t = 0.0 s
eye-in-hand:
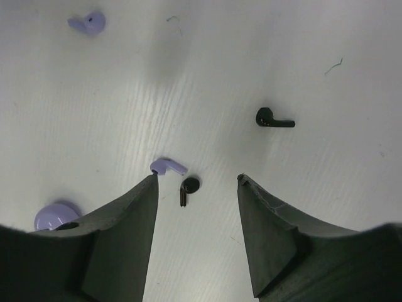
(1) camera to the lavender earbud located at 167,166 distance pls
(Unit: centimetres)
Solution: The lavender earbud located at 167,166 sits about 22.8 cm away.
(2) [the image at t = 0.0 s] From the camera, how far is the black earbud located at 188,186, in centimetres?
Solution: 22.7 cm from the camera.
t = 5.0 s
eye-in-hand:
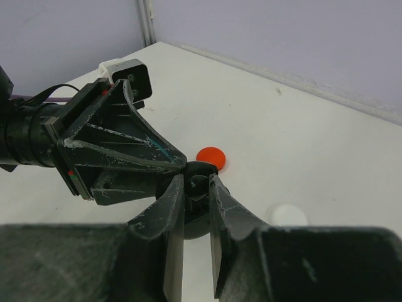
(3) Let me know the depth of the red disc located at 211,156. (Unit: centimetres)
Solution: About 40.2 cm from the camera.
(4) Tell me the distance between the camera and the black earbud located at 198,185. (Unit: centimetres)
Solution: The black earbud located at 198,185 sits about 16.6 cm away.
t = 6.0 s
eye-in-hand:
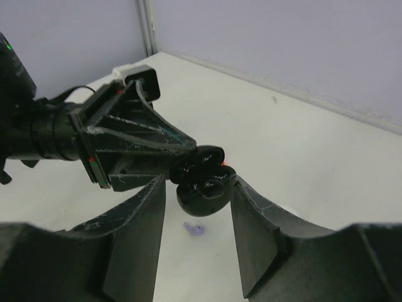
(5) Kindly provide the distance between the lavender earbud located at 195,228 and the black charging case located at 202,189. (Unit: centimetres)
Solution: roughly 18.9 cm
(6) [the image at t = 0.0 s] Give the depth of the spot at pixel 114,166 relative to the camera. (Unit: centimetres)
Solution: It's 24.3 cm away.
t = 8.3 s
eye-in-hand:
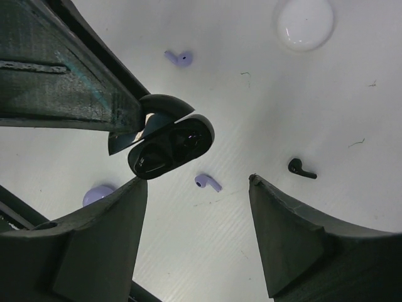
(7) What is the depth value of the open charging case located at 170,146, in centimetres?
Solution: It's 12.0 cm away.
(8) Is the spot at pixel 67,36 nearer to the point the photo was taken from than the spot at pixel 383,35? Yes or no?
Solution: Yes
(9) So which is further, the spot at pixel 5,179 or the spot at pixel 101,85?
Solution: I think the spot at pixel 5,179.
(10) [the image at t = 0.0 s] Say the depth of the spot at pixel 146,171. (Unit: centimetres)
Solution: Around 23.8 cm.
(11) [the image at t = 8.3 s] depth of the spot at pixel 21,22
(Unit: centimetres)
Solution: That's 9.1 cm.
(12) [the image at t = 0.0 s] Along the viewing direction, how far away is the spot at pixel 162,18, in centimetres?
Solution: Roughly 20.1 cm from the viewpoint.
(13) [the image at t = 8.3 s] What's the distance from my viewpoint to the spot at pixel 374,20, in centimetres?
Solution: The camera is 22.8 cm from the spot at pixel 374,20.
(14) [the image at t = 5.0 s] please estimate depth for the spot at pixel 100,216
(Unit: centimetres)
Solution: Estimated at 35.2 cm.
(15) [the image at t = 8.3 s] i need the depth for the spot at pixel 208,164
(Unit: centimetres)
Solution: Somewhere near 28.5 cm.
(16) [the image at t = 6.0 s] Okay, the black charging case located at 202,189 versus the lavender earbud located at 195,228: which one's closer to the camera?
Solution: The black charging case.
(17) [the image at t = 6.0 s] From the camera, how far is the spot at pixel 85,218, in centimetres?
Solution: 37.6 cm, roughly.
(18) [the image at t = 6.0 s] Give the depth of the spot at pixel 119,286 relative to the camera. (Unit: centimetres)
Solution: The depth is 6.9 cm.
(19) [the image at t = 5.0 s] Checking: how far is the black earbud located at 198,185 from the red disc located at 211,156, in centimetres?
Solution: approx 23.7 cm
